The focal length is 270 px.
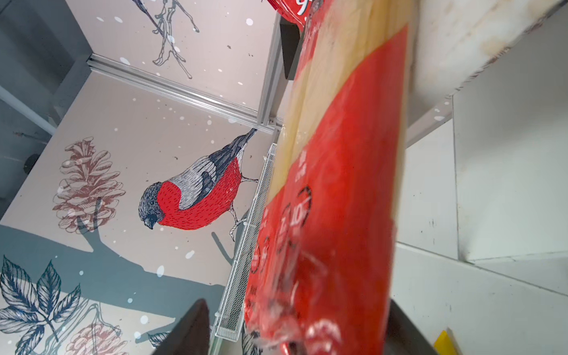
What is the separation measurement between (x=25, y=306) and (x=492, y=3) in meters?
0.925

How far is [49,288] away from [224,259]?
0.398 m

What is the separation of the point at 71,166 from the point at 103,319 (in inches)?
14.66

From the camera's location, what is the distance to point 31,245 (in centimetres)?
68.9

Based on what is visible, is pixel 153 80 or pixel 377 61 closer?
pixel 377 61

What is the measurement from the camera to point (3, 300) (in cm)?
65.5

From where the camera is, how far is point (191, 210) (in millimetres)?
775

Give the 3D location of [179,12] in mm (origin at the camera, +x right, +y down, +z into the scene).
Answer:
(-230, -342, 584)

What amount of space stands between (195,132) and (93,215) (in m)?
0.328

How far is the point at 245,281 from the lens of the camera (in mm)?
711

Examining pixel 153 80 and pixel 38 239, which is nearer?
pixel 38 239

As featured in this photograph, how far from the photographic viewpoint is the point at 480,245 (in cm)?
24.9

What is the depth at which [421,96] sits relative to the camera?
3.63 inches

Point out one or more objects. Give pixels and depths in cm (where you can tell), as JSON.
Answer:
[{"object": "shelf", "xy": [495, 2], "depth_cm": 6.5}, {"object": "red pasta pack", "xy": [331, 186]}]

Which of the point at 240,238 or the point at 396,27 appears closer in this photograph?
the point at 396,27

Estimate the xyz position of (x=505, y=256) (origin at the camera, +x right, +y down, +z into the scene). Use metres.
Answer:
(0.184, 0.061, 0.223)

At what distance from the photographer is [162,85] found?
2.687 ft

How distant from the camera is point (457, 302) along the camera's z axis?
458 mm
